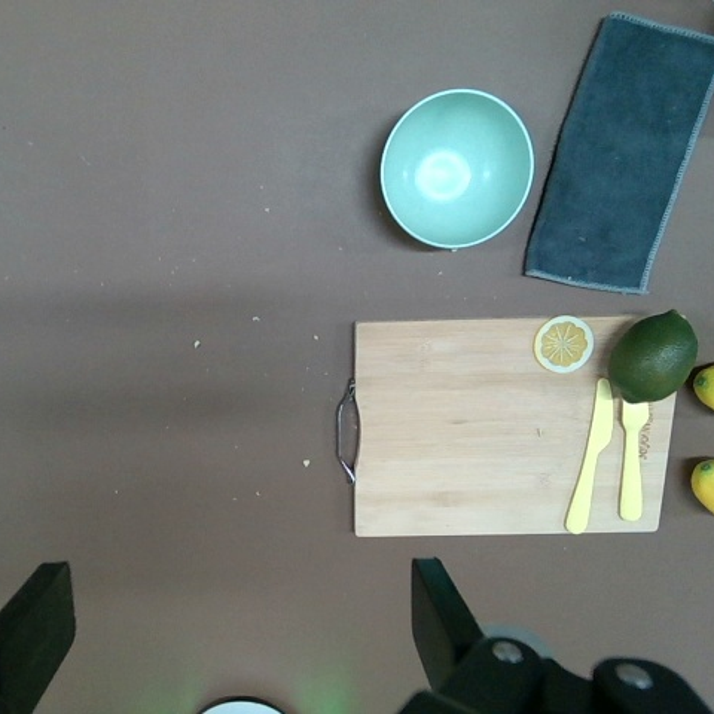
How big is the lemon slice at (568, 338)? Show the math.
Physical span ≈ 5.7 cm
Endpoints: (542, 365), (584, 323)
Apparent span = √((584 - 542)² + (365 - 323)²) = 59 px
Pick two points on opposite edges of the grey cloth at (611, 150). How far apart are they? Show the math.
Physical span ≈ 12.4 cm
Endpoints: (561, 133), (682, 175)
Apparent span = √((682 - 561)² + (175 - 133)²) = 128 px
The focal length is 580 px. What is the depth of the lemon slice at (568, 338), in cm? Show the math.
Depth = focal length · physical span / apparent span = 580 · 5.7 / 59 = 56.0 cm
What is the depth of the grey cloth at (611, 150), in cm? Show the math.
Depth = focal length · physical span / apparent span = 580 · 12.4 / 128 = 56.2 cm
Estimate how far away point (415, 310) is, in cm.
58.0
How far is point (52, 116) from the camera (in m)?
0.547
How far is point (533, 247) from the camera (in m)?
0.558
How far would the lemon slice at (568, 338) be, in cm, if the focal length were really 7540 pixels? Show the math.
Depth = focal length · physical span / apparent span = 7540 · 5.7 / 59 = 728.4 cm
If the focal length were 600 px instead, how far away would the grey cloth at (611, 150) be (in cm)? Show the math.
Depth = focal length · physical span / apparent span = 600 · 12.4 / 128 = 58.1 cm
